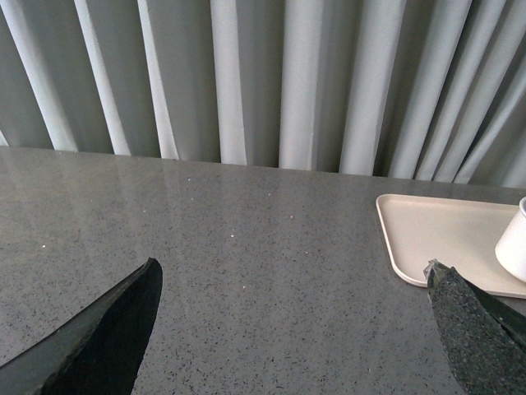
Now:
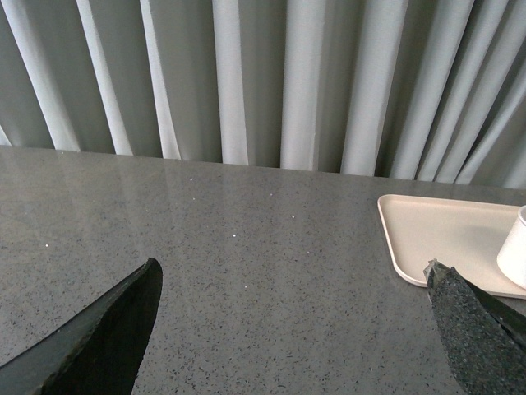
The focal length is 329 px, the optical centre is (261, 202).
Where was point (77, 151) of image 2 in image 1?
[75, 151]
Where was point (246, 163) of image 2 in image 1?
[244, 163]
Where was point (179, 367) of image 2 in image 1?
[177, 368]
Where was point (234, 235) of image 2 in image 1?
[232, 235]
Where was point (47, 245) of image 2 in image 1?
[44, 246]
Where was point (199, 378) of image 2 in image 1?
[196, 379]
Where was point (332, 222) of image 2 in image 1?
[330, 222]
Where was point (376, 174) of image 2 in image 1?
[375, 174]
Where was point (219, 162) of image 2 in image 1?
[218, 162]
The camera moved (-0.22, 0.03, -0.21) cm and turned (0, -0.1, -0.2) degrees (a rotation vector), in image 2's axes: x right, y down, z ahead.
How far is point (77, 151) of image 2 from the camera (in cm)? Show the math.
In image 1: (75, 151)
Lens distortion: small
Without the rotation = (75, 151) rotated by (0, 0.1, 0.2) degrees = (76, 150)
Disparity in x = 76 - 77 = -1 px, too small to triangulate
Estimated depth ≈ 76.7 cm
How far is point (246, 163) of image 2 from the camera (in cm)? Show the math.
In image 1: (244, 163)
Lens distortion: small
Without the rotation = (244, 163) rotated by (0, 0.1, 0.2) degrees = (245, 163)
Disparity in x = 245 - 246 = -1 px, too small to triangulate
Estimated depth ≈ 70.9 cm
